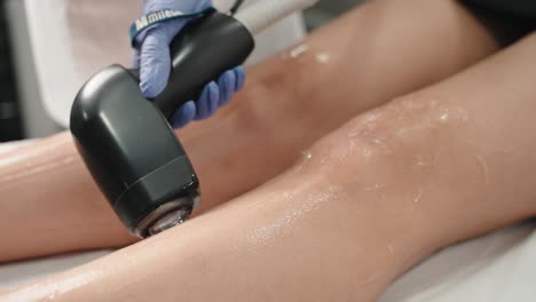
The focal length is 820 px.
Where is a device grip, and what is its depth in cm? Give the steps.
Position in the image: (202, 57)
Edges: (156, 104), (237, 21)
Apparent span = √((237 - 156)² + (104 - 21)²) = 116 px
Actual span ≈ 10.7 cm
Distance = focal length · actual span / apparent span = 820 · 10.7 / 116 = 75.6 cm
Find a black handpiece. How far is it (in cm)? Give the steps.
Position in the image: (147, 132)
Edges: (112, 205), (213, 13)
Apparent span = √((213 - 112)² + (205 - 13)²) = 217 px
Actual span ≈ 17.9 cm
Distance = focal length · actual span / apparent span = 820 · 17.9 / 217 = 67.6 cm
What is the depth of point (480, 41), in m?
0.871
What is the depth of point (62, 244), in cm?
78.6
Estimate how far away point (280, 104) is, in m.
0.827
